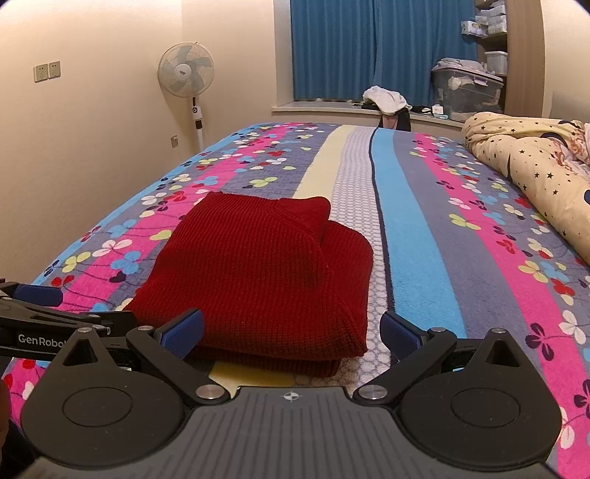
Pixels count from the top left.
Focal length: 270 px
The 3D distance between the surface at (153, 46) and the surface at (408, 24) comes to 2.212 m.
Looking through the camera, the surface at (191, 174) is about 0.805 m away.
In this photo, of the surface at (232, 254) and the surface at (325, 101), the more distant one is the surface at (325, 101).
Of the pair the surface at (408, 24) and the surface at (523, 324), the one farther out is the surface at (408, 24).
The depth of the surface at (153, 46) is 1.436 m.
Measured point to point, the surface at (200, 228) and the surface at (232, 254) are 0.080 m apart.
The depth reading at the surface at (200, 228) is 0.362 m.
